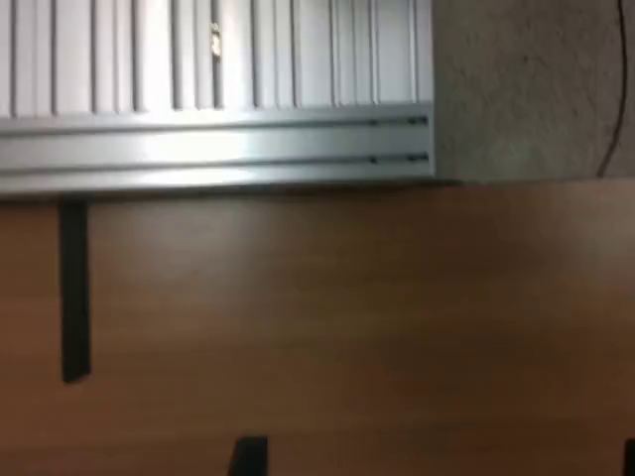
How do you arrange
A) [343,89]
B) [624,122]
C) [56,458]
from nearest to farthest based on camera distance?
[343,89] < [56,458] < [624,122]

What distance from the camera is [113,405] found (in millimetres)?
509

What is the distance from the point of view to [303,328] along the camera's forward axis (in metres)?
0.517

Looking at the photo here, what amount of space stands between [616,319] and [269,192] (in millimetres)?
318

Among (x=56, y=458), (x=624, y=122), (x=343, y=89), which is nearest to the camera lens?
(x=343, y=89)

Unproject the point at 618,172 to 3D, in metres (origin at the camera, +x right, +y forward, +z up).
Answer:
(0.627, 1.272, 0.141)

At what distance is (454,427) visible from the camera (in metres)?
0.521

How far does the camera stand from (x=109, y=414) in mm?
508

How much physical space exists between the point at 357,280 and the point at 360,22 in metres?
0.208

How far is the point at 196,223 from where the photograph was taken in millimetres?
515

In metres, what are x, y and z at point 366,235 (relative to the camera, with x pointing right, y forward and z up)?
(0.043, 0.520, 0.004)

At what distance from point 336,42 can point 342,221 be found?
0.479ft

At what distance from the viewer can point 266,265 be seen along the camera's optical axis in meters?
0.517

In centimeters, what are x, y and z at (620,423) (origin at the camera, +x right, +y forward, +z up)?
(26.2, 52.8, -15.9)

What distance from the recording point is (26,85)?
45.3 centimetres

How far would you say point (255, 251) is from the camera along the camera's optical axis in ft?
1.695

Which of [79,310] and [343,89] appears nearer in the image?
[343,89]

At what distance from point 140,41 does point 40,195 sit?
0.463 feet

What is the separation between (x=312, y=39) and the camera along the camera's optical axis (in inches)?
18.20

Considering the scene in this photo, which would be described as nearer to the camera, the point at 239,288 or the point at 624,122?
the point at 239,288

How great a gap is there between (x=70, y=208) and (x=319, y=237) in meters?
0.210

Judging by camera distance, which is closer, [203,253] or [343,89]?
[343,89]

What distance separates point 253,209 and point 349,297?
0.111m
